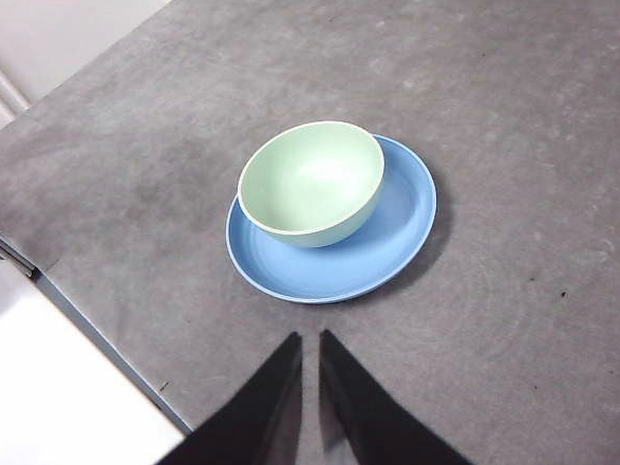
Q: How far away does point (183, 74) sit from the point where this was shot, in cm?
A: 68.5 centimeters
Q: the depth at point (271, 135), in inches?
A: 22.1 inches
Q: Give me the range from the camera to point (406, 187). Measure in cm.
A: 44.6 centimeters
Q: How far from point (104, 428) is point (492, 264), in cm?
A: 34.6 centimeters
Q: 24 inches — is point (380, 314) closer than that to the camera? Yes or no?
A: yes
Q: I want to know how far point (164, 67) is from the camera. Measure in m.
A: 0.710 meters
